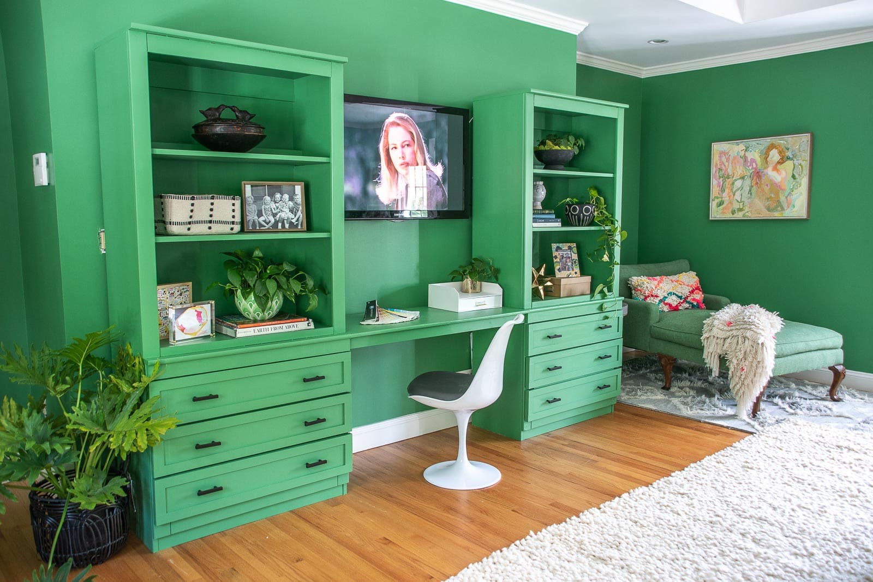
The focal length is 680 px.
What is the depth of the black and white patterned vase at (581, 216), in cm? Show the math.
Edge pixels: (564, 212), (594, 212)
Physical size ≈ 18.3 cm
Apparent size = 594 - 564 = 30 px
Depth = focal length × physical size / apparent size = 680 × 18.3 / 30 = 414.8 cm
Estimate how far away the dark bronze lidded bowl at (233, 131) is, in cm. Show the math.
Edge pixels: (192, 127), (264, 131)
Physical size ≈ 28.4 cm
Apparent size = √((264 - 192)² + (131 - 127)²) = 72 px
Depth = focal length × physical size / apparent size = 680 × 28.4 / 72 = 268.2 cm
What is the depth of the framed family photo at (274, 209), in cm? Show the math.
Edge pixels: (242, 206), (305, 206)
Physical size ≈ 27.0 cm
Apparent size = 305 - 242 = 63 px
Depth = focal length × physical size / apparent size = 680 × 27.0 / 63 = 291.4 cm
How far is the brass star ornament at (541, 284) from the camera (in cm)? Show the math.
Edge pixels: (533, 266), (543, 299)
Physical size ≈ 20.3 cm
Apparent size = √((543 - 533)² + (299 - 266)²) = 34 px
Depth = focal length × physical size / apparent size = 680 × 20.3 / 34 = 406.0 cm
